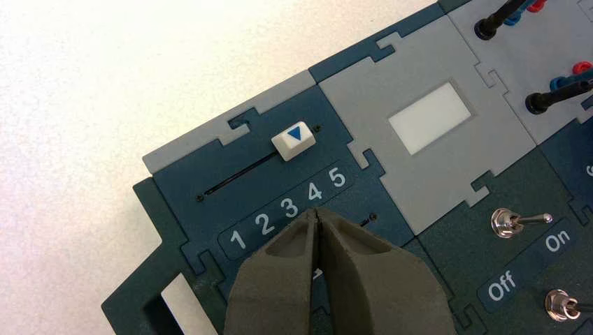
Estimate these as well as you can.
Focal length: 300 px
(1) camera to the top slider at (x=294, y=139) distance pls
Solution: 14.5 cm.
(2) Is the breadth of the top slider at (x=294, y=139) smaller than 4 cm? Write 1 for yes and 0 for no.
Solution: 1
(3) Tell me the distance from the camera to the metal switches at (x=512, y=222).
Solution: 16.4 cm.
